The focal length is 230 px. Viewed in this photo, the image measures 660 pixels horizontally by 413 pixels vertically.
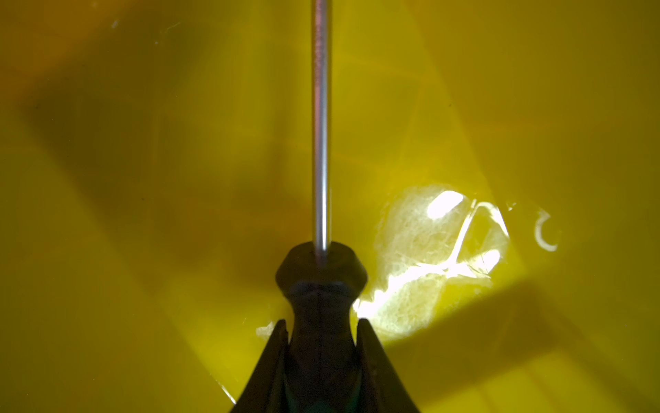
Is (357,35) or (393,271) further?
(393,271)

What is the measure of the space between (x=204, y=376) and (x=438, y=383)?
4.66 inches

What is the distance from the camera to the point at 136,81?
0.304 feet

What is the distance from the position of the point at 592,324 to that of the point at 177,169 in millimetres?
187

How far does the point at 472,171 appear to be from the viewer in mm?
91

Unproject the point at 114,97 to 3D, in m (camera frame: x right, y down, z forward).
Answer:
(-0.086, -0.040, 0.094)

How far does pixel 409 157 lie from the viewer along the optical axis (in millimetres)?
92

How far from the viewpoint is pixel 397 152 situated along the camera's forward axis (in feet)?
0.301

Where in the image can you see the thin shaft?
[320,124]

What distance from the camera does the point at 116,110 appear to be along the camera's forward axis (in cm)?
9.5

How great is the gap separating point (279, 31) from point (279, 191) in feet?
0.185

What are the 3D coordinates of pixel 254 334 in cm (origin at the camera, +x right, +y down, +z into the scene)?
(-3.6, 6.2, 11.5)

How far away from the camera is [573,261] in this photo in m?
0.095

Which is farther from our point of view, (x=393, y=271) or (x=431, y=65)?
(x=393, y=271)

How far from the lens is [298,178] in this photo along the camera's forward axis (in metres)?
0.097

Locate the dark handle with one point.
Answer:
[322, 282]

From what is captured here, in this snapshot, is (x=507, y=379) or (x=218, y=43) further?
(x=507, y=379)

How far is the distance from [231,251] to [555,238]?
5.42 inches

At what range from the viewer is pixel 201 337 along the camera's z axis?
116 mm
